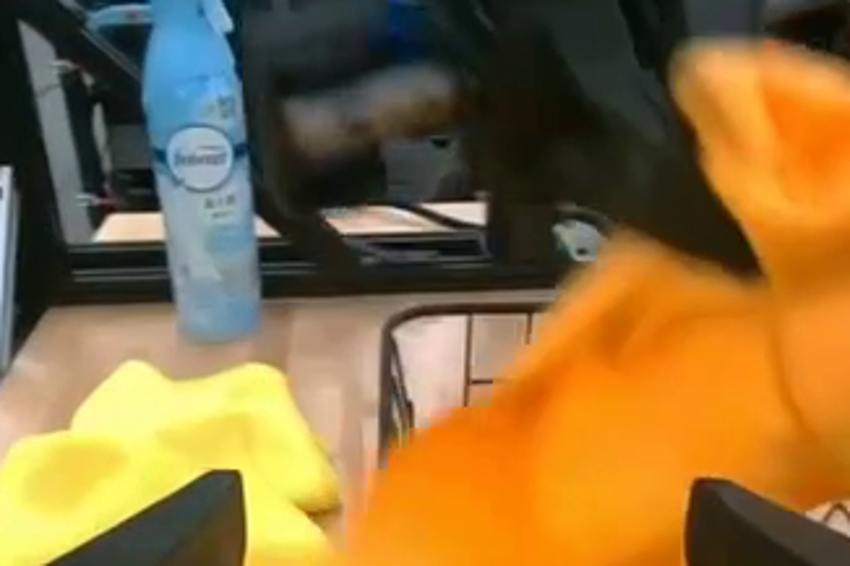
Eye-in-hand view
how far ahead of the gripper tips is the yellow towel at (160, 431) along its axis 24.5 cm.
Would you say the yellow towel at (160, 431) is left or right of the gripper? Left.
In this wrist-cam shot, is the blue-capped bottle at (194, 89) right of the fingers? No.
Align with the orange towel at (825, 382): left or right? Right.
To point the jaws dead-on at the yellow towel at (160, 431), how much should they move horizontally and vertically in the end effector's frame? Left by 11.4 cm; down by 10.7 cm.
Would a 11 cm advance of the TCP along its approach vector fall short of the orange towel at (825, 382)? No.
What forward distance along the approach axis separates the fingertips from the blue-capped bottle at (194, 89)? 41.0 cm.
